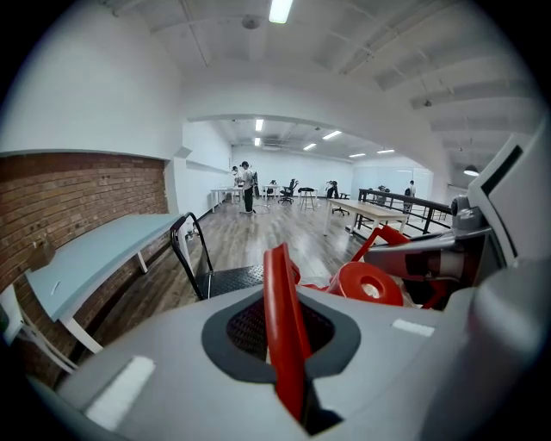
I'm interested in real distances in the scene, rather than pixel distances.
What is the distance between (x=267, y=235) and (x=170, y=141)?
2.31 metres

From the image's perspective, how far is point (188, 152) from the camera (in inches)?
72.79

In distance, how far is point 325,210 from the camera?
471.2 centimetres

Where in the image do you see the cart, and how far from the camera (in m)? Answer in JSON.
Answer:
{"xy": [234, 279], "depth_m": 1.100}

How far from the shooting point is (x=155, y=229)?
2.291ft

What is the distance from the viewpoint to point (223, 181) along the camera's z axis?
17.661 feet

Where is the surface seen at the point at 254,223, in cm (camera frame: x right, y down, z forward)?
(-49.1, 6.5, 308.8)

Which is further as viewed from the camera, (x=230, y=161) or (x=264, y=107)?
(x=230, y=161)

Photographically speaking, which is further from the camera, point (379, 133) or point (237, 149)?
point (237, 149)

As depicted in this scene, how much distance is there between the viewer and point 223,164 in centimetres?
491.8

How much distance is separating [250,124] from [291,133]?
6.272ft

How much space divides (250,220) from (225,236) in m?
1.08

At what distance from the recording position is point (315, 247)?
6.756ft

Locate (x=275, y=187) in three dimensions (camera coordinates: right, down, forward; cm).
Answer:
(5.6, -158.7, 599.0)

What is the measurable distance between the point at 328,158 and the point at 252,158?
3997mm

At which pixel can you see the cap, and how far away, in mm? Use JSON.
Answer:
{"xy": [369, 282], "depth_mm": 97}

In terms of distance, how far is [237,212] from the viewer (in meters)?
3.97

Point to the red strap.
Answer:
(282, 336)

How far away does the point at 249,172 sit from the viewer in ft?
11.96

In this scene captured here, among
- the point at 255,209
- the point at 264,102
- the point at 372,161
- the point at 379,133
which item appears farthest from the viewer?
the point at 372,161
